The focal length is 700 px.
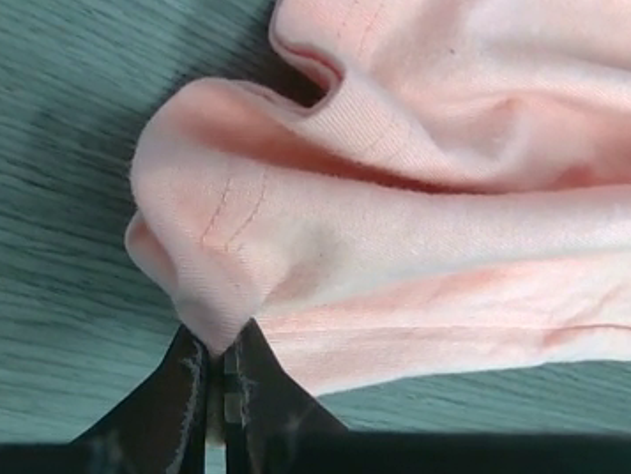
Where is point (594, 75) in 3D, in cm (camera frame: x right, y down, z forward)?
(7.1, -4.1, 18.5)

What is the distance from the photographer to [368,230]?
15.0 centimetres

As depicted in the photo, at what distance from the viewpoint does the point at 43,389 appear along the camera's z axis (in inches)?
5.73

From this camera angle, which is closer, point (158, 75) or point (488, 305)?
point (158, 75)

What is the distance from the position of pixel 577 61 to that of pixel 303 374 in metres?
0.106

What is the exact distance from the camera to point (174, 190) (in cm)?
13.3

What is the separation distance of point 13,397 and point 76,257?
3.4cm

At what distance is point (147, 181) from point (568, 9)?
0.120m

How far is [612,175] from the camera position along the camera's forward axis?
203mm

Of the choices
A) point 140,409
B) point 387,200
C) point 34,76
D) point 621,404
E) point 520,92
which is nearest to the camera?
point 140,409

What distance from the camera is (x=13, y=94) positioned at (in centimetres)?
12.3

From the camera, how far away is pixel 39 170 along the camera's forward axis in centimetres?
13.0

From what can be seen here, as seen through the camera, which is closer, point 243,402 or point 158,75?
point 243,402

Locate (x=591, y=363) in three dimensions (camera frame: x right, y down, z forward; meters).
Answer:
(0.094, 0.043, 0.249)

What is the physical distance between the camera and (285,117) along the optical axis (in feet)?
0.458

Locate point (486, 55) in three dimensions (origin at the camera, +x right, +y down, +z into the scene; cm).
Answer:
(4.0, -4.2, 16.8)

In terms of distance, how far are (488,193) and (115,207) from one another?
0.300ft

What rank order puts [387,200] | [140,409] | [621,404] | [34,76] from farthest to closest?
[621,404], [387,200], [34,76], [140,409]

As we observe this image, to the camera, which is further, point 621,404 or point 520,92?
point 621,404

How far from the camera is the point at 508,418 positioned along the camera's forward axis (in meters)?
0.236

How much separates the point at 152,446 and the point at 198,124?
0.077 metres

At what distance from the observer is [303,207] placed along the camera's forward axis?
143 millimetres
